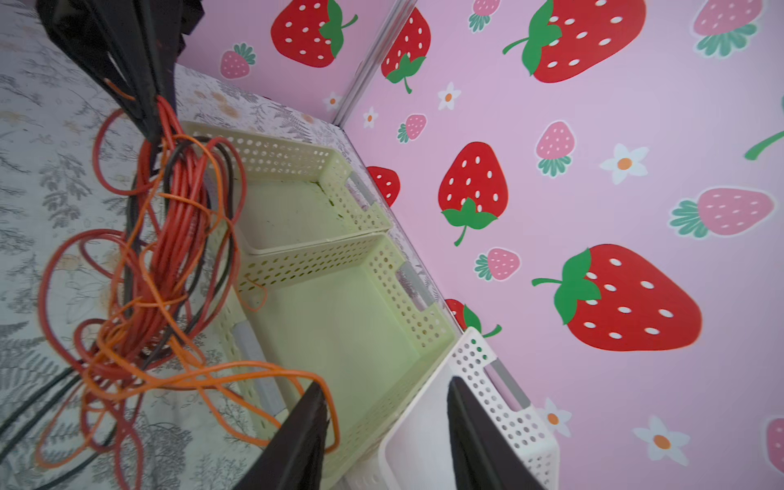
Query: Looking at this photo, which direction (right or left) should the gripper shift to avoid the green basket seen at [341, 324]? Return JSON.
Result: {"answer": "right"}
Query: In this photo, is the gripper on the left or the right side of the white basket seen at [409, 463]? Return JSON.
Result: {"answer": "left"}
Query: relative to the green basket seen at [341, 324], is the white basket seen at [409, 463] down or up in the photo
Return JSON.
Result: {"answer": "down"}
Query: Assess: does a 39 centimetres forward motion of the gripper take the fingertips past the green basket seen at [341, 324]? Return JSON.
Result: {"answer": true}
